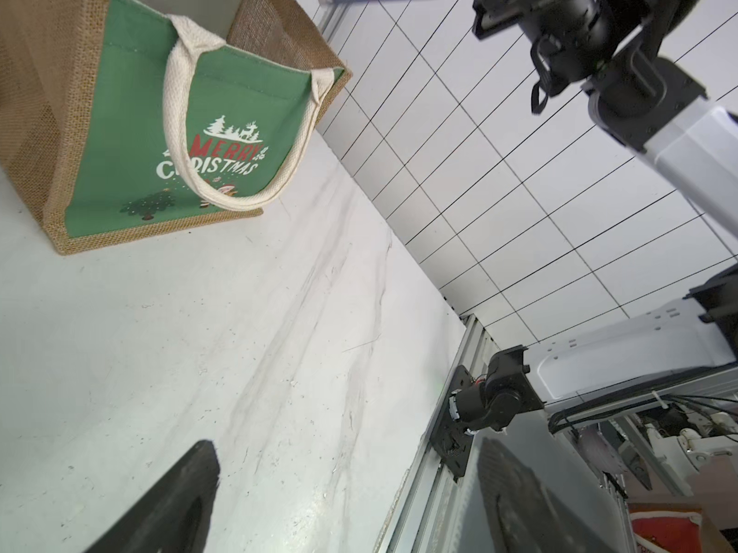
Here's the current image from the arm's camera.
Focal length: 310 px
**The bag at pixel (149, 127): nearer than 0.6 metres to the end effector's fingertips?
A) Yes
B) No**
A) Yes

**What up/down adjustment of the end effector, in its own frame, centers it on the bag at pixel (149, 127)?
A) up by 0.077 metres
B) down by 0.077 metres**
A) up by 0.077 metres

